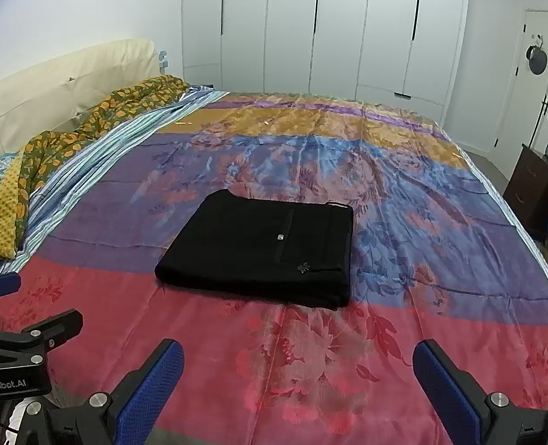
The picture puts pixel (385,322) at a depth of 353 millimeters.
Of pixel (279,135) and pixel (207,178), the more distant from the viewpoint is pixel (279,135).
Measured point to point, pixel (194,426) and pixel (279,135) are 896 millimeters apart.
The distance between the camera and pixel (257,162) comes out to 757 millimeters.
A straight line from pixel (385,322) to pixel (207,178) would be 544 millimeters long.
